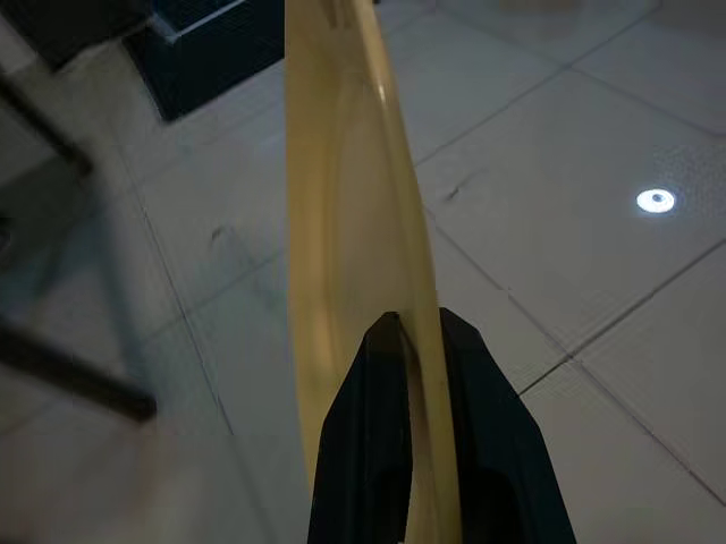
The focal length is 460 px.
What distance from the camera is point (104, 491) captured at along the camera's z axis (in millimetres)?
836

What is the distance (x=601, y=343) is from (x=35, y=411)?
109.3 cm

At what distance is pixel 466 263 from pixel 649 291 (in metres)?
0.313

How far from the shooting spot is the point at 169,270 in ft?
3.603

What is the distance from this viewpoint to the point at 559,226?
90.9 cm

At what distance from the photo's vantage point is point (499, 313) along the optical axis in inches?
32.47

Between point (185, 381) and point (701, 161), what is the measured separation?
1.110 meters

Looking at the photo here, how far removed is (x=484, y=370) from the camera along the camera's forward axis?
0.078 metres

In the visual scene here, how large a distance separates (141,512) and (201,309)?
38.8cm

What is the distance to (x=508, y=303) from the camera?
0.836m

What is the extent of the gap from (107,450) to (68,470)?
80 millimetres

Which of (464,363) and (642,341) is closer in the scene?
(464,363)

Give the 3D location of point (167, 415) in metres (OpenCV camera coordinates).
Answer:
(-0.373, 0.279, 0.879)

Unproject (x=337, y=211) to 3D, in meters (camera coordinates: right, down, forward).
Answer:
(-0.010, -0.022, 0.179)

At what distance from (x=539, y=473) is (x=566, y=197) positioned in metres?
0.976

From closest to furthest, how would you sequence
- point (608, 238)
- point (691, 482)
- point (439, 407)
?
point (439, 407), point (691, 482), point (608, 238)

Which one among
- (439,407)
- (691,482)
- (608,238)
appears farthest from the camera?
(608,238)

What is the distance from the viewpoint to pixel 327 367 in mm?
198

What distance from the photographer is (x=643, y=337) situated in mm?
750

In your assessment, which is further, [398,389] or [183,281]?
[183,281]

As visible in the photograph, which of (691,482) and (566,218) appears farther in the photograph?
(566,218)

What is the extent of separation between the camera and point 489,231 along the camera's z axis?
3.075 feet

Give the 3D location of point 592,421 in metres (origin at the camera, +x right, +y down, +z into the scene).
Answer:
(0.338, 0.226, 0.687)
